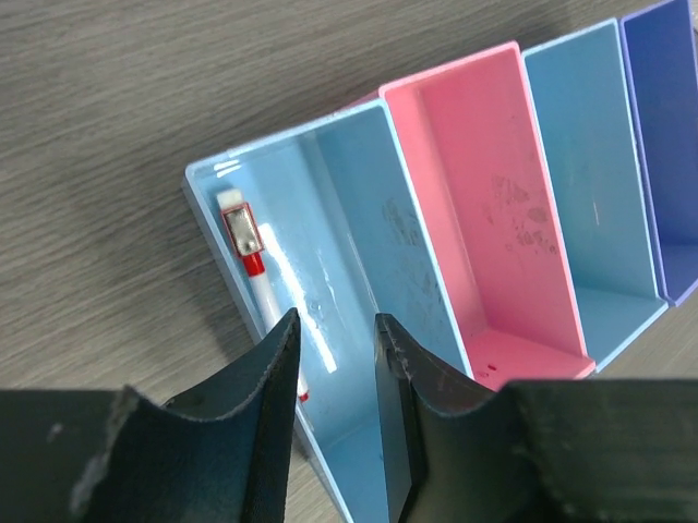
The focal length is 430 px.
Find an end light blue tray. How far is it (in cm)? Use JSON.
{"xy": [575, 70], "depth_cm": 23.4}
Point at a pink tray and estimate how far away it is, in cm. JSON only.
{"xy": [464, 119], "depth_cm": 22.2}
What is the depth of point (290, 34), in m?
0.208
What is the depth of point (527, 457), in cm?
3.7
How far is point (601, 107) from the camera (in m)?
0.231
